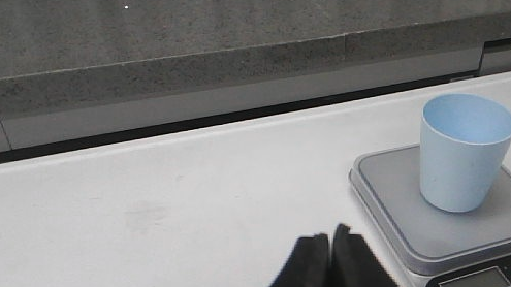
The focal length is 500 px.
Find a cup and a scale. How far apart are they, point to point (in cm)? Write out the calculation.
Cup: at (467, 132), depth: about 44.2 cm
Scale: at (491, 272), depth: about 40.9 cm
Offset across the image: about 11.4 cm
Depth offset = 44.2 - 40.9 = 3.3 cm
Straight-line distance = sqrt(offset across the image^2 + depth offset^2) = sqrt(11.4^2 + 3.3^2) = 11.9 cm
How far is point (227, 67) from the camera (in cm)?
55.8
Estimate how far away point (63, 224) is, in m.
0.47
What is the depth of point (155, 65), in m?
0.53
